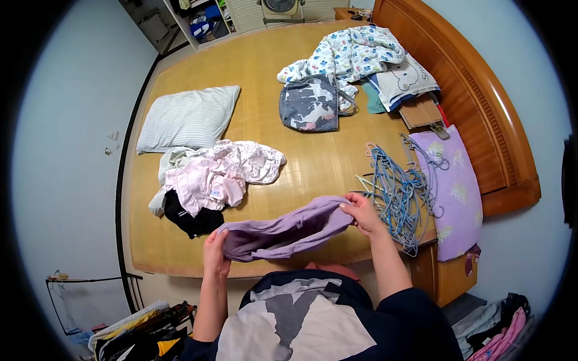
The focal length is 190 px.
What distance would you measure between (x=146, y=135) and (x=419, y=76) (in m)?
1.654

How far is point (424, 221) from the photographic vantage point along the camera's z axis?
2.299 ft

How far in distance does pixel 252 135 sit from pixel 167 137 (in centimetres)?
53.2

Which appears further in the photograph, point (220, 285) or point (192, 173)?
point (192, 173)

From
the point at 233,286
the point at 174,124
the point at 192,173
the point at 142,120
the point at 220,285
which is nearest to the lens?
the point at 220,285

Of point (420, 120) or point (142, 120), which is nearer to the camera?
point (420, 120)

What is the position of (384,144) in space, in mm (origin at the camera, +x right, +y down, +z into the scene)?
(448, -184, 835)

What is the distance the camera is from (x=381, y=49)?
0.676 m

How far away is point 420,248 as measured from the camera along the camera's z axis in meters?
0.919

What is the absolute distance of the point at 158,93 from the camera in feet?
3.506

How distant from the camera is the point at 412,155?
784mm

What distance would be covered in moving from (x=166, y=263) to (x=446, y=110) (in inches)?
72.08

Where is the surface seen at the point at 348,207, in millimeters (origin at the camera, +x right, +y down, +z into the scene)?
(131, 61, 433)

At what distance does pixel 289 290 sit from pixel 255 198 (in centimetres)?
51.7

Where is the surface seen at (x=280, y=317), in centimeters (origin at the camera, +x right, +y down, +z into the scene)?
(-2.5, 24.0, 26.5)

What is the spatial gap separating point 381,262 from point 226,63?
1.443 meters

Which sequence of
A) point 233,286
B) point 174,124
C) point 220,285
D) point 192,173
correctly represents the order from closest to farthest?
point 220,285 < point 233,286 < point 192,173 < point 174,124

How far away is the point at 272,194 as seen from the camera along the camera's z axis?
0.812 metres

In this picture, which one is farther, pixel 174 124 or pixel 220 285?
pixel 174 124

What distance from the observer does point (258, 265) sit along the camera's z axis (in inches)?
30.52

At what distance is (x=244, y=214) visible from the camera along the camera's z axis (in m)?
0.791

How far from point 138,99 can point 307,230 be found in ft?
9.184

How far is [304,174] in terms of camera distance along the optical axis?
2.714 feet
